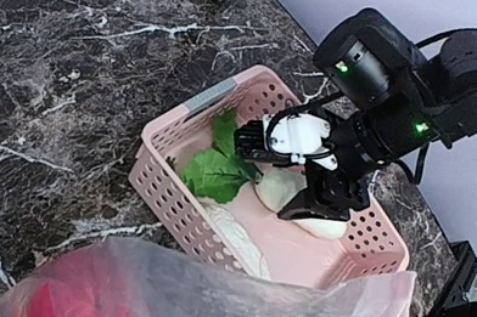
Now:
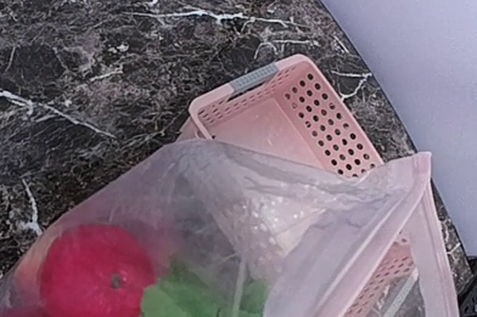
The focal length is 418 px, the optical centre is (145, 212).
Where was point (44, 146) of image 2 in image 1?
[1, 189]
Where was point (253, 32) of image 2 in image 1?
[209, 42]
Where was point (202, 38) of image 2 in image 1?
[156, 55]
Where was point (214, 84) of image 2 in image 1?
[171, 102]
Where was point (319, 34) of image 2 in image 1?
[278, 36]
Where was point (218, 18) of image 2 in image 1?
[171, 32]
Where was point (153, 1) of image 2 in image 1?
[103, 22]
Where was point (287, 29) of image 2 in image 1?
[244, 35]
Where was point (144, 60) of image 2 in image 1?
[96, 85]
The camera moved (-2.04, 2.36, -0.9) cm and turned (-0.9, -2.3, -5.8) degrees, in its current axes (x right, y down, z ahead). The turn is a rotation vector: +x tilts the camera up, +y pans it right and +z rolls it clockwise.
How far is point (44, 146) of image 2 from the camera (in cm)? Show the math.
Match in image 1: (1, 189)
Lens distortion: too large to triangulate
Depth by eye ≈ 40.2 cm
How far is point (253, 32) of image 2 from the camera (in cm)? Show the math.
Match in image 1: (209, 42)
Lens distortion: too large to triangulate
Depth by eye ≈ 56.3 cm
